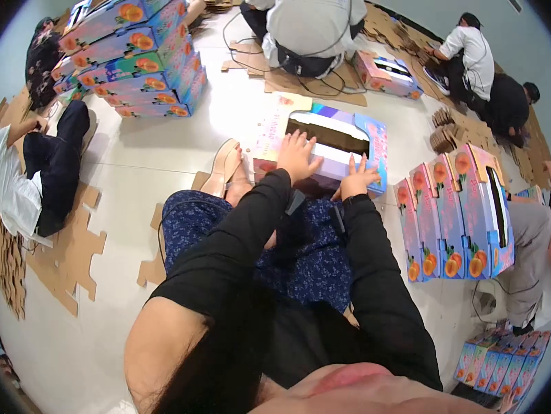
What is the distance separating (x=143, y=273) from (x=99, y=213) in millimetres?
323

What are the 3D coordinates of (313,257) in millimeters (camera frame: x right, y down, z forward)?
(96, 129, 520)

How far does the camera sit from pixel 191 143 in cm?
74.4

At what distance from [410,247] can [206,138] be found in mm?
903

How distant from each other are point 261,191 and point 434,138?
3.257 ft

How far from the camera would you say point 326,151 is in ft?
1.87

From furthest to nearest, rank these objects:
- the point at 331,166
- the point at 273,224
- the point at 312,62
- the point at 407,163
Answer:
the point at 407,163
the point at 312,62
the point at 331,166
the point at 273,224

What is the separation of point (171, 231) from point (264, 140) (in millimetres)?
344

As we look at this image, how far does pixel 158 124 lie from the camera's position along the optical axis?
748 millimetres

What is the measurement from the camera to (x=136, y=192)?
66.4 cm

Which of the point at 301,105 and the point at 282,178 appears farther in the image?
the point at 301,105

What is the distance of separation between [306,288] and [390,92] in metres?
1.04

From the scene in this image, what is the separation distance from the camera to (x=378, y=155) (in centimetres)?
58.4

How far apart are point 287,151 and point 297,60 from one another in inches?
19.35

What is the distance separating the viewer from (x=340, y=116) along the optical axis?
597mm

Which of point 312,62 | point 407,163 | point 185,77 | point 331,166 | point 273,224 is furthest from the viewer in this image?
point 407,163

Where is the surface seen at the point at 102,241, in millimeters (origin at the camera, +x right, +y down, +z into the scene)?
(-674, 135, 607)

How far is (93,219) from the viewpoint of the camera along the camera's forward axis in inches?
24.27

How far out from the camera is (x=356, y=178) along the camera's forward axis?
0.47 meters

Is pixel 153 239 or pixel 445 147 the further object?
pixel 445 147

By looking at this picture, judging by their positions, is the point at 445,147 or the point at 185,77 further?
the point at 445,147

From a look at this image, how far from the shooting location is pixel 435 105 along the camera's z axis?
94.9cm

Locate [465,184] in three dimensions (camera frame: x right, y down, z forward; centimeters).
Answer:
(55.9, -6.4, 43.0)
